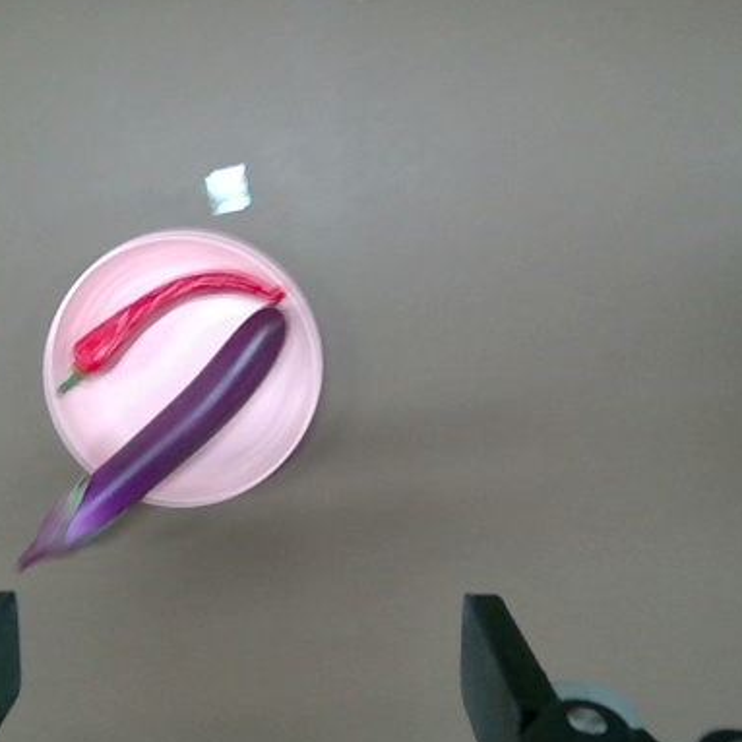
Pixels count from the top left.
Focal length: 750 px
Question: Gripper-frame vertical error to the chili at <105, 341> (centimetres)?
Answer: up 2

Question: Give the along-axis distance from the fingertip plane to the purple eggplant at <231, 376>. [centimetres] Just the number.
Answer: 37

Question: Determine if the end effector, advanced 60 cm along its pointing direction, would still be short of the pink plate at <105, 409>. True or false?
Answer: False.

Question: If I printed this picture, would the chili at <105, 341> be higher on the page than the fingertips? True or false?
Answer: True.

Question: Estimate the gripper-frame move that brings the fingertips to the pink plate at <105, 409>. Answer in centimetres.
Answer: left 13 / down 4 / forward 40

